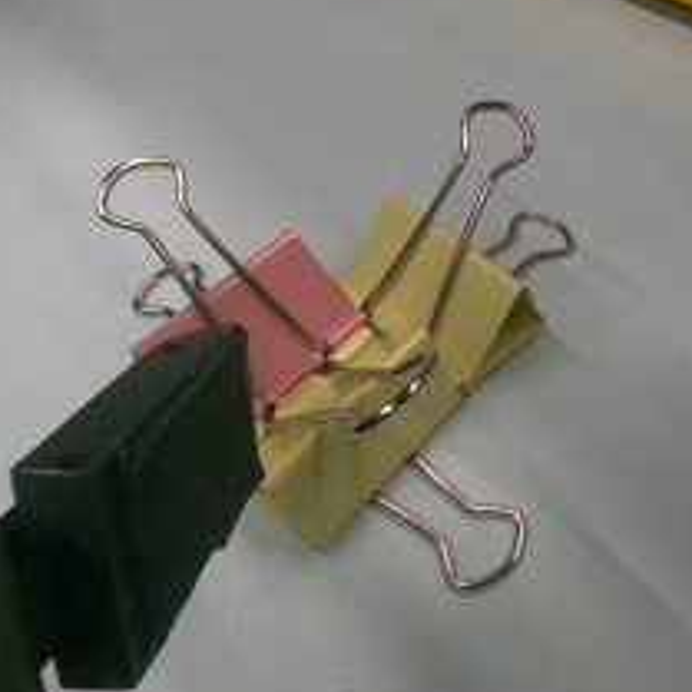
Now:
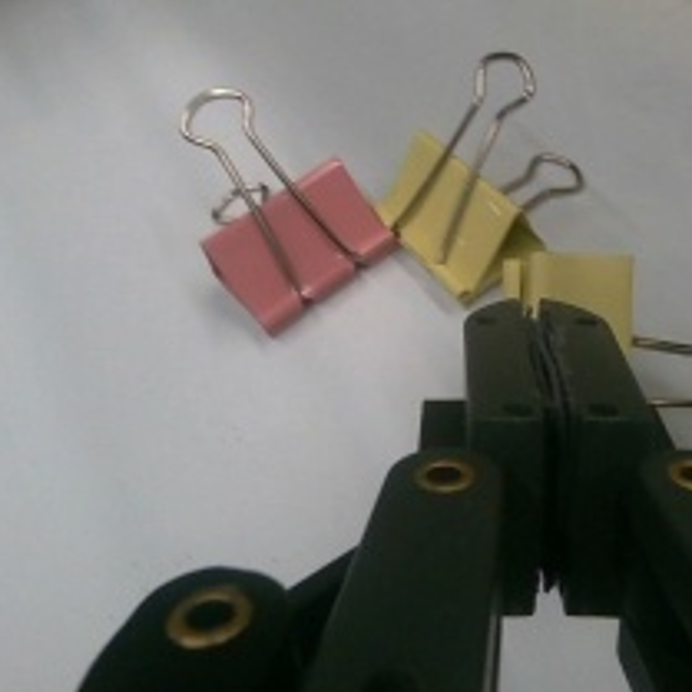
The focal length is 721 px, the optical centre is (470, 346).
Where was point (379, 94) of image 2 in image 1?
[319, 150]
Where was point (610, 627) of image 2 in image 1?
out of view
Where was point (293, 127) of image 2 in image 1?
[222, 193]
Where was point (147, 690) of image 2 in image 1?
on the gripper
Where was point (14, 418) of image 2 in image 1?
out of view
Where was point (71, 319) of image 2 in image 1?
out of view
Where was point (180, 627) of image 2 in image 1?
on the gripper
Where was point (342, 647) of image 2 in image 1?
on the gripper
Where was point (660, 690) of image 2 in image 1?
on the gripper
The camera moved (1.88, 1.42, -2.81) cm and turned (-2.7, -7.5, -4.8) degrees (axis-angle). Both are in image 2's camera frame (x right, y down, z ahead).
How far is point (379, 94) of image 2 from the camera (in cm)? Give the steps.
In image 1: (319, 150)
Lens distortion: small
Corrected for the turn = (319, 150) rotated by (2.7, 7.5, 4.8) degrees = (432, 109)
Disparity in x = 432 - 379 = 53 px
Pixels from centre = 432 - 470 = -38 px
Depth = (focal length * move right - pixels from centre * move ahead) / disparity = (721 * 1.88 - (-38) * (-2.81)) / 53 = (1355.48 - 106.78) / 53 = 1248.7 / 53 = 23.6 cm
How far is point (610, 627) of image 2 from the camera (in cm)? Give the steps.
In image 1: out of view, so can't triangulate
Depth ≈ 13.5 cm
